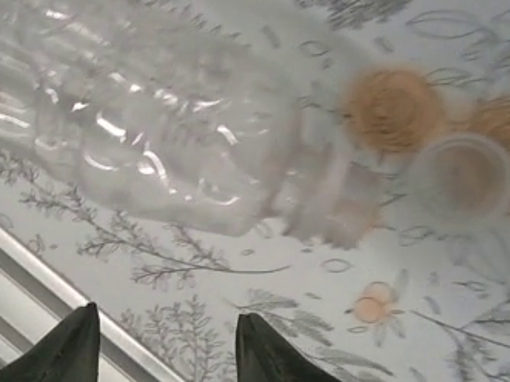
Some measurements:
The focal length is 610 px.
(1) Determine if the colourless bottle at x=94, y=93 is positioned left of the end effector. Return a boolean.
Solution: true
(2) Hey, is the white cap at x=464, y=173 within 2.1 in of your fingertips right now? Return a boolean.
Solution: false
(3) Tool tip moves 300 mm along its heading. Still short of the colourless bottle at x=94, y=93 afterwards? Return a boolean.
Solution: false
